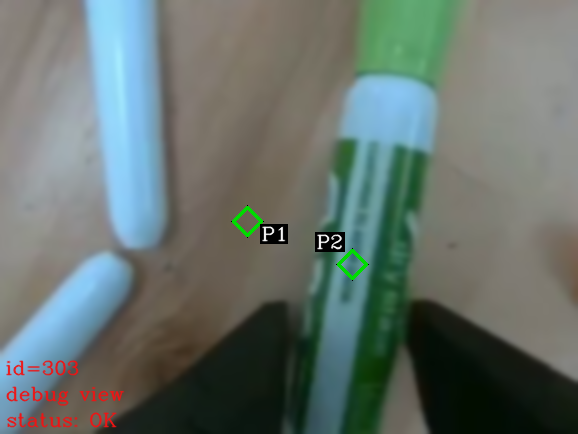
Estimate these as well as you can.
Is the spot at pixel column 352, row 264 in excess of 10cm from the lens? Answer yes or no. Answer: No
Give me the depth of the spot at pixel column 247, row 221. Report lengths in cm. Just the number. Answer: 10
